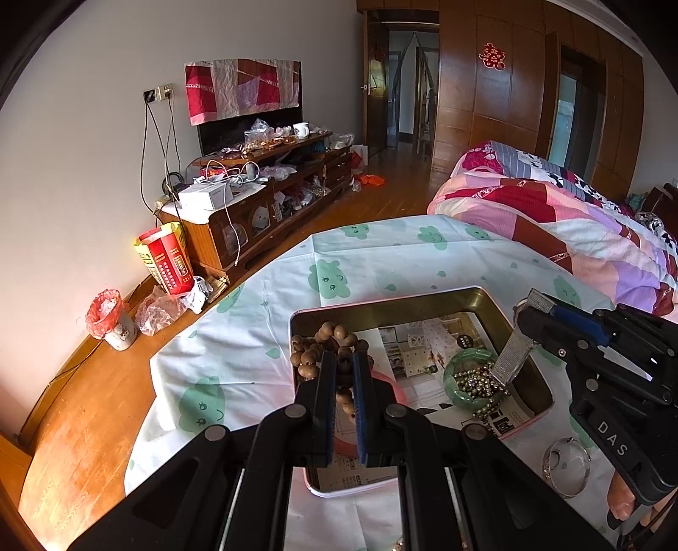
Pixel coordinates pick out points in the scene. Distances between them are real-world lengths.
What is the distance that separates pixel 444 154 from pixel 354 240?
114.48 inches

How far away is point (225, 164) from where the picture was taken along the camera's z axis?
43.12 inches

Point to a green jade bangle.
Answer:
(453, 373)

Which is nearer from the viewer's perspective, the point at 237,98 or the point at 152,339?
the point at 152,339

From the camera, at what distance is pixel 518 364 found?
142 mm

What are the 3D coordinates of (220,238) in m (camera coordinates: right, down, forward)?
(-0.534, -0.234, 1.045)

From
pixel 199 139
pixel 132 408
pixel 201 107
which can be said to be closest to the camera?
pixel 132 408

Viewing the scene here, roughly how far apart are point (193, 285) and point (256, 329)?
1107 millimetres

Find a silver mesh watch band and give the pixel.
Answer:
(514, 352)

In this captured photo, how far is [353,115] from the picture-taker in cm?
239.4

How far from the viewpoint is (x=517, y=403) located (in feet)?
0.605

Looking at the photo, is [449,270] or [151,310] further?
[151,310]

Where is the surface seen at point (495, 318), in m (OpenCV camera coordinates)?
(0.153, 0.026, 0.225)

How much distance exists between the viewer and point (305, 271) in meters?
0.317

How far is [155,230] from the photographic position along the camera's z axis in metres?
1.037

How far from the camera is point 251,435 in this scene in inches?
2.57

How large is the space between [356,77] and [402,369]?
310.4 centimetres

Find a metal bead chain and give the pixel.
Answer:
(476, 382)

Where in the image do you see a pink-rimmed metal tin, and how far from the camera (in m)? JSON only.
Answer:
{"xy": [423, 297], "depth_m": 0.237}

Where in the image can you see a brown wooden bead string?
[326,343]

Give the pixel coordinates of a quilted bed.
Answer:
(571, 221)

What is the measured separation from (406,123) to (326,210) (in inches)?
144.88

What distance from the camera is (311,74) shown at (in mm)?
1574
